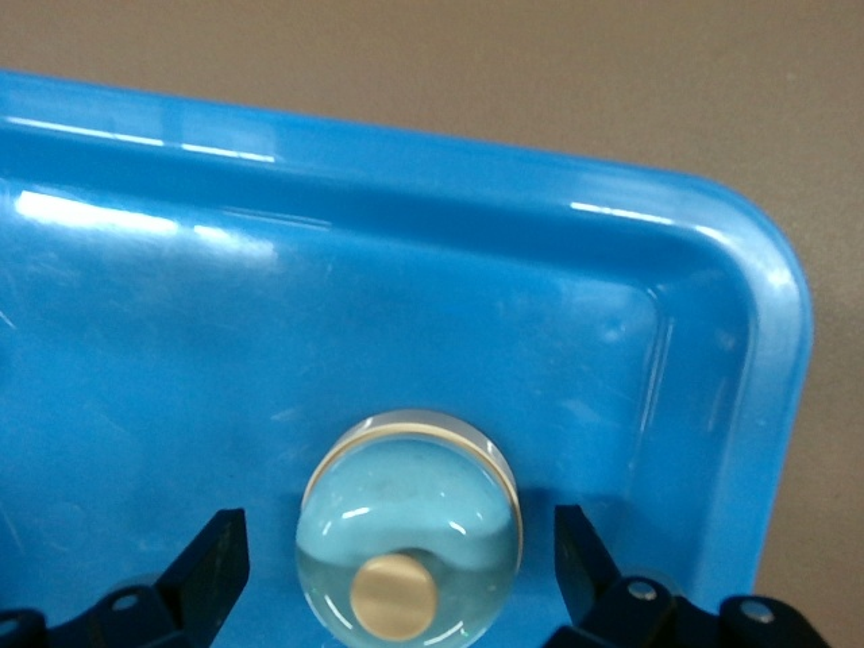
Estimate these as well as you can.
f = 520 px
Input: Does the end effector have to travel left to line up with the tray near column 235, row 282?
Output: yes
